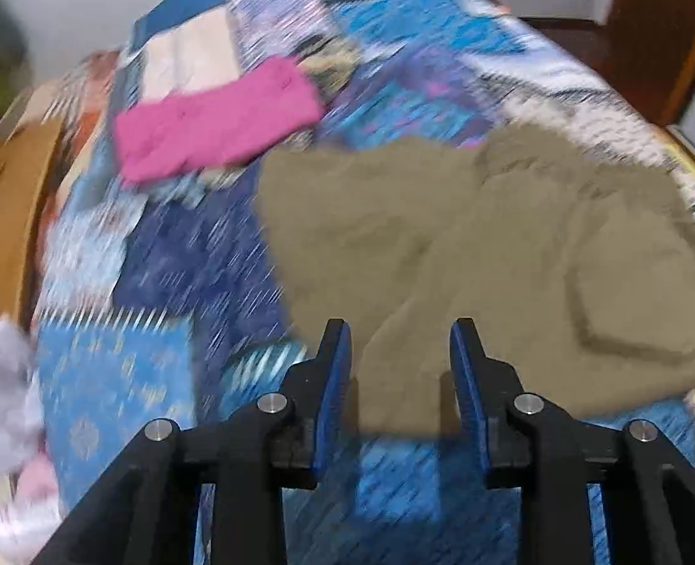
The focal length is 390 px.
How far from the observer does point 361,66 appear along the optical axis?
0.378 metres

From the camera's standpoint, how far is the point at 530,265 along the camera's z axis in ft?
0.606

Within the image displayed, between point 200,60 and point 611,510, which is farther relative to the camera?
point 200,60

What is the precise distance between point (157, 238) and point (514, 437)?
331mm

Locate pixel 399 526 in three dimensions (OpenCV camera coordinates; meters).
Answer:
(0.017, 0.102, 0.136)

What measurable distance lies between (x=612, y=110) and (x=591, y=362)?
40.2cm

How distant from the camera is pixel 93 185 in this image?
0.369m

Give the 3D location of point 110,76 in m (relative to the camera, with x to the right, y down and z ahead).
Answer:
(-0.579, -0.447, 0.685)

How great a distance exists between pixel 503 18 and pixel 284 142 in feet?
1.426

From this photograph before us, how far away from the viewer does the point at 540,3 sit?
148.8cm

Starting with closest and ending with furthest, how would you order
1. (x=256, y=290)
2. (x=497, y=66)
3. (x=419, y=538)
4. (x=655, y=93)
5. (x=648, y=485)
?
(x=648, y=485), (x=419, y=538), (x=256, y=290), (x=497, y=66), (x=655, y=93)

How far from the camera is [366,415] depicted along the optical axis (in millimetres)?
164

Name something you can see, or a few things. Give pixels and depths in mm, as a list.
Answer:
- folded pink garment (212,130): 424 mm

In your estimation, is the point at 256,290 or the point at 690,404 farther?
the point at 256,290

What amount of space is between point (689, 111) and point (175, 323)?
1673 mm

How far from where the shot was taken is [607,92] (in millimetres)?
386

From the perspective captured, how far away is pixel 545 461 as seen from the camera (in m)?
0.059

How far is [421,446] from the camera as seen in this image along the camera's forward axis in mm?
155
